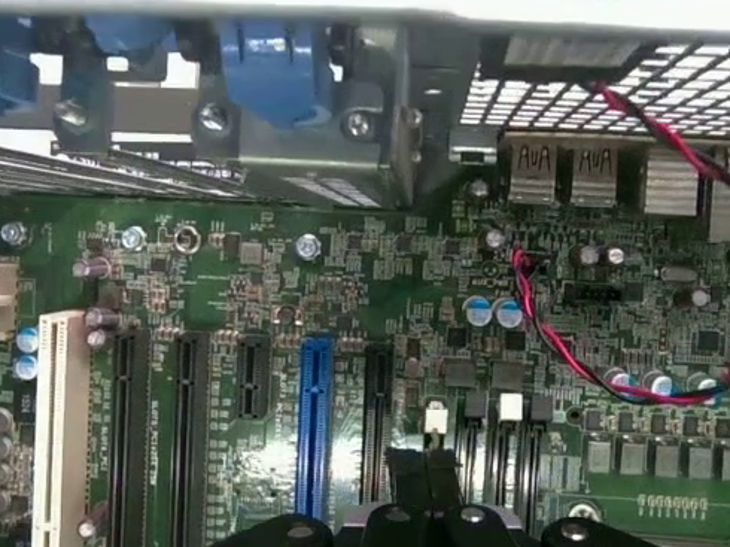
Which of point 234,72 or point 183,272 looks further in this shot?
point 183,272

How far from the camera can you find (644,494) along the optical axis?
0.185m

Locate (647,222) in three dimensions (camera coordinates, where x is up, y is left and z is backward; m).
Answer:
(0.016, -0.089, -0.180)

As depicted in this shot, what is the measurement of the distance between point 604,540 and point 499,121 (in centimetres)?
9.5

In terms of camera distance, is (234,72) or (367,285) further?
(367,285)

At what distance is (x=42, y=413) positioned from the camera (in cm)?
18.8

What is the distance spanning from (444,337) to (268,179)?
10.5cm

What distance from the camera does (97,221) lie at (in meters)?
0.199

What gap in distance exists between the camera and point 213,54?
78mm

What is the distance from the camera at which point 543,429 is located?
0.182 meters

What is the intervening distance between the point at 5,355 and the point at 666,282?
0.220 m

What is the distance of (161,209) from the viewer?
197 millimetres

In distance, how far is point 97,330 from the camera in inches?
7.55

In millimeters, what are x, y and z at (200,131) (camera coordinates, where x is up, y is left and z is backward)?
(20, 23, -83)

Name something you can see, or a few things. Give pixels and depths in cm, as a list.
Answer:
- motherboard (367, 288): 19.2 cm

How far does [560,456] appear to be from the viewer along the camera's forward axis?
0.615 feet

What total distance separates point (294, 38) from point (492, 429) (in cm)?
15.2

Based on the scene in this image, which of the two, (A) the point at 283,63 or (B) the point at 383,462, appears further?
(B) the point at 383,462
